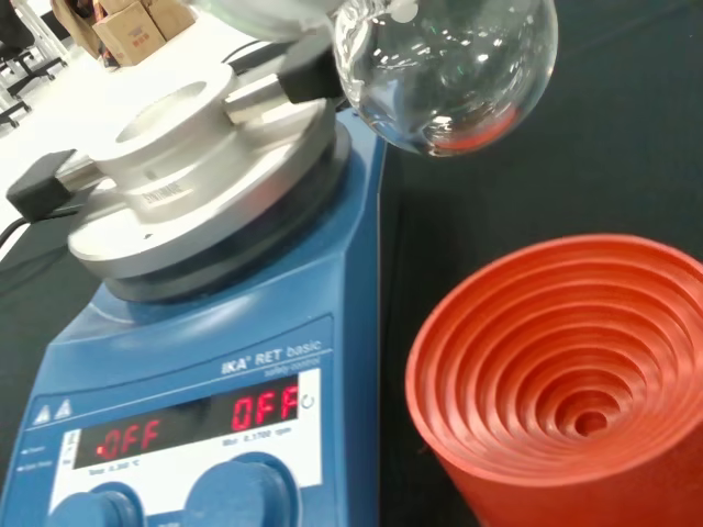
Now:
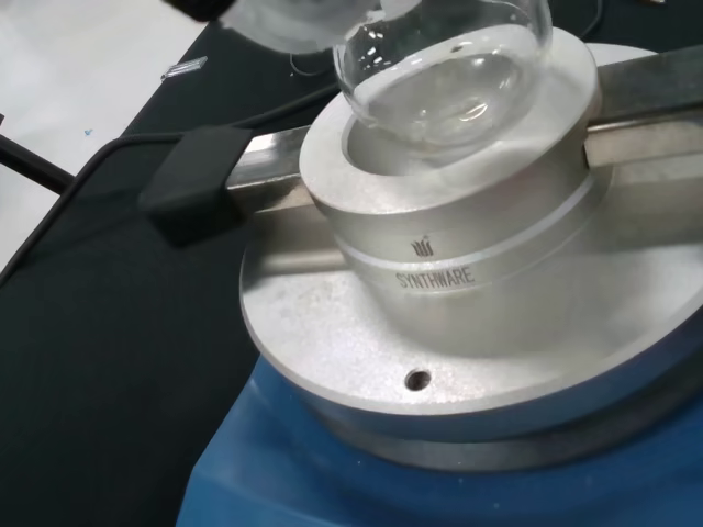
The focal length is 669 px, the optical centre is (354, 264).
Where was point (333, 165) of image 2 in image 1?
[108, 146]
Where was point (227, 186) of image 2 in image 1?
[56, 175]
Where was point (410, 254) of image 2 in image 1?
[145, 180]
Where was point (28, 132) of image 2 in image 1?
out of view
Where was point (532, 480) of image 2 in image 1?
[227, 291]
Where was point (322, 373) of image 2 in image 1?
[104, 251]
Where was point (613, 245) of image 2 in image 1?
[249, 159]
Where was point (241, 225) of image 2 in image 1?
[69, 200]
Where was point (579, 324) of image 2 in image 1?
[223, 192]
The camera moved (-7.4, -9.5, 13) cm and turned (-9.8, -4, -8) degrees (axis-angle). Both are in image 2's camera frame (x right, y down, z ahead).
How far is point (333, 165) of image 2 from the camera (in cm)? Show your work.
In image 1: (108, 146)
Lens distortion: small
Without the rotation = (108, 146) rotated by (9.8, 4, 8) degrees = (176, -4)
Parallax in y = -4 - 165 = -169 px
Pixels from centre = -4 - 264 = -268 px
Depth = (focal length · move down - pixels from centre · move ahead) / parallax = (669 · (-9.5) - (-268) · 13) / (-169) = (-6355.5 - (-3484)) / (-169) = -2871.5 / (-169) = 17.0 cm
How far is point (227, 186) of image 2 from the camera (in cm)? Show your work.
In image 1: (56, 175)
Lens distortion: small
Without the rotation = (56, 175) rotated by (9.8, 4, 8) degrees = (122, 20)
Parallax in y = 20 - 186 = -166 px
Pixels from centre = 20 - 264 = -244 px
Depth = (focal length · move down - pixels from centre · move ahead) / parallax = (669 · (-9.5) - (-244) · 13) / (-166) = (-6355.5 - (-3172)) / (-166) = -3183.5 / (-166) = 19.2 cm
